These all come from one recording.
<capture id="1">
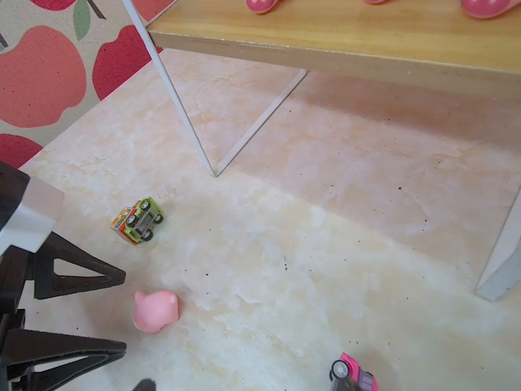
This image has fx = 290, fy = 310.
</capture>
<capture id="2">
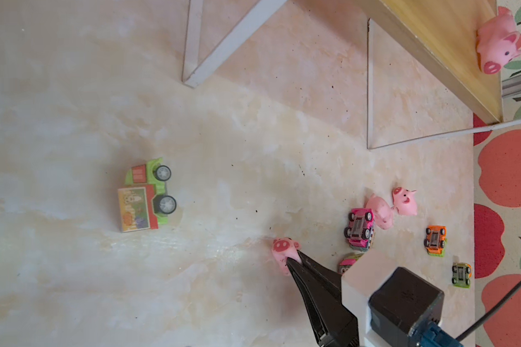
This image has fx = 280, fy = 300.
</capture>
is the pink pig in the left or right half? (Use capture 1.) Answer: left
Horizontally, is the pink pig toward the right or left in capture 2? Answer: right
